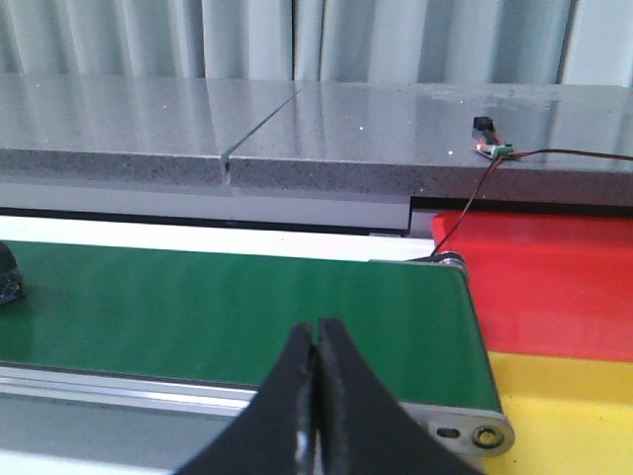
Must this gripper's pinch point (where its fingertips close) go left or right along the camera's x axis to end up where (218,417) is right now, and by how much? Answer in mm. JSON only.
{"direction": "left", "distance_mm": 58}

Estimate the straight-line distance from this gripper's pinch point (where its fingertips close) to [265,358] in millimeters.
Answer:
184

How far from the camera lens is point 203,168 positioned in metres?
0.587

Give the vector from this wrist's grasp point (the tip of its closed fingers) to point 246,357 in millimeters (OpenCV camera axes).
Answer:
(-43, 47, 176)

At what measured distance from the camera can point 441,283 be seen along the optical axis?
0.365 metres

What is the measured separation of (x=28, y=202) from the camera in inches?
25.83

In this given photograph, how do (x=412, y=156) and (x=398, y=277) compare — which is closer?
(x=398, y=277)

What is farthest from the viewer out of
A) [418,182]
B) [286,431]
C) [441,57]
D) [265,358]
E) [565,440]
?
[441,57]

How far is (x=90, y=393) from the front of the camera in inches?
11.24

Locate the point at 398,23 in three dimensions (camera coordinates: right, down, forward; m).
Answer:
(0.189, -0.451, 1.092)

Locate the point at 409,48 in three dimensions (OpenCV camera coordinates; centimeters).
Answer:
(21.9, -40.1, 110.9)

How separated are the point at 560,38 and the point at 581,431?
0.980m

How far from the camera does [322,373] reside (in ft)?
0.296

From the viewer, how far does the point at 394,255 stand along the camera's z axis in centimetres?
55.0

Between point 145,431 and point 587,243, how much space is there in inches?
19.36

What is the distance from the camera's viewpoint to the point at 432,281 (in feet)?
1.208

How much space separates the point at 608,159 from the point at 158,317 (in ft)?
1.679

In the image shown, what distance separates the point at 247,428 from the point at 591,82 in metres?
1.223

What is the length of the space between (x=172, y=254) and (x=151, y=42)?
951 mm

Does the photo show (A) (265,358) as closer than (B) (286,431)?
No

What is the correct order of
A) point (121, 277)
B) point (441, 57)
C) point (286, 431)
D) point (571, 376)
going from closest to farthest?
point (286, 431) → point (571, 376) → point (121, 277) → point (441, 57)

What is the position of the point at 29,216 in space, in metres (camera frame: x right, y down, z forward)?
(-0.387, -0.013, 0.670)

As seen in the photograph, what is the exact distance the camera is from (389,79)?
1.149 meters

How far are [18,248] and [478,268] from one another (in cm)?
44.0

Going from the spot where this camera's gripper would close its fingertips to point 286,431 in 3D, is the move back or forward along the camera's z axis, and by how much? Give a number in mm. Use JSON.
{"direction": "back", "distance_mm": 46}

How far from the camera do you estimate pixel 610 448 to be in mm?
310

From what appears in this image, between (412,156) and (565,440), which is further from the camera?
(412,156)
